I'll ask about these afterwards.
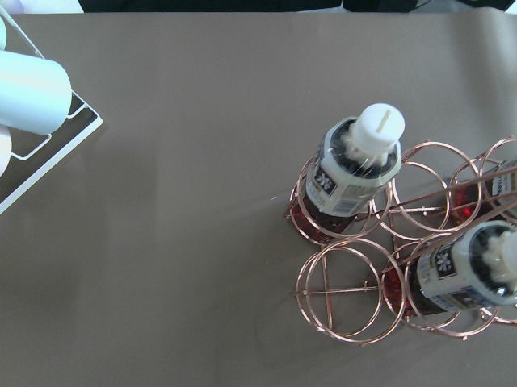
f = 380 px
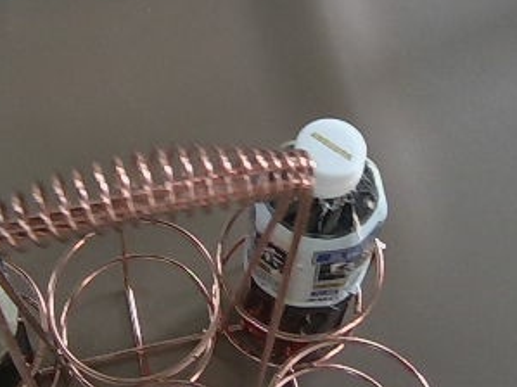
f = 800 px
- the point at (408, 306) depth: 537 mm
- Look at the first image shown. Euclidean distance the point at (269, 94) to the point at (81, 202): 269 mm
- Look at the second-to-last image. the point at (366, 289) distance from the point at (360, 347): 63 mm
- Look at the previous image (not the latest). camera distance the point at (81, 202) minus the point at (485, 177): 74 mm
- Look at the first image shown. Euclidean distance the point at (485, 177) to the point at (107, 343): 427 mm
